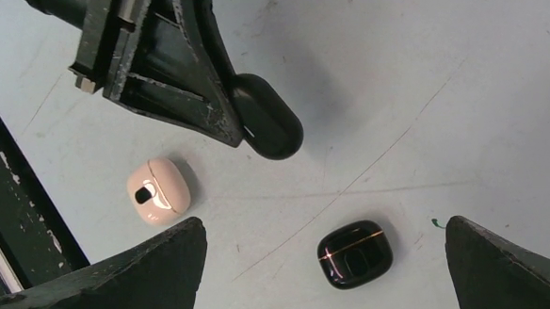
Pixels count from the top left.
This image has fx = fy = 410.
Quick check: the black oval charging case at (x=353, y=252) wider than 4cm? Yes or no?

Yes.

